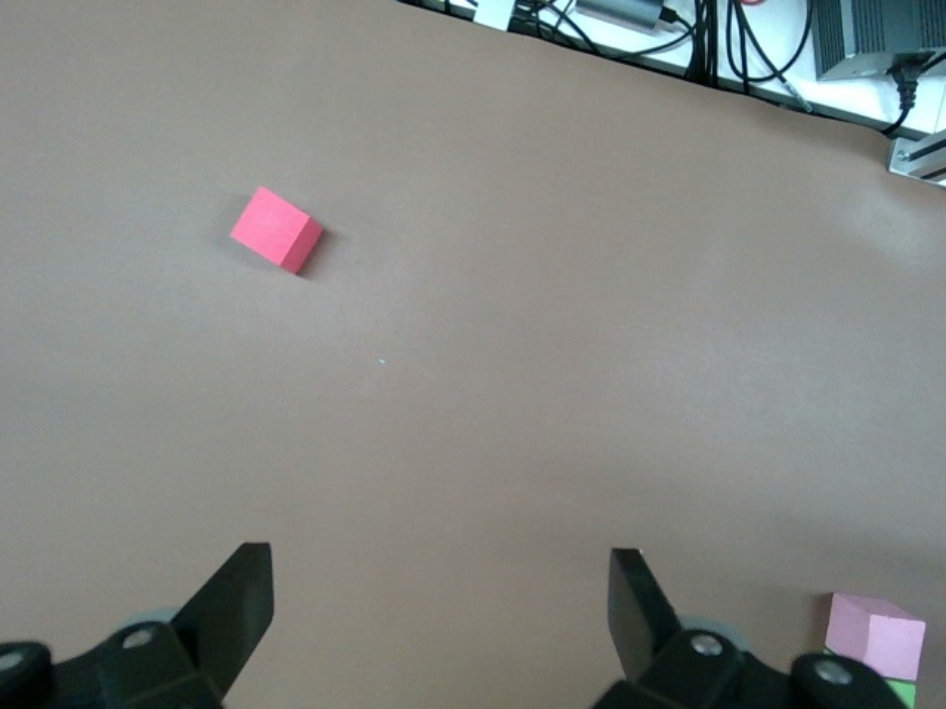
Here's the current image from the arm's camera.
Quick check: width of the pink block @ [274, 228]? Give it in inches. Something like 3.1in.
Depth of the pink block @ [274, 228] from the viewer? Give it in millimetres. I'd estimate 572mm.
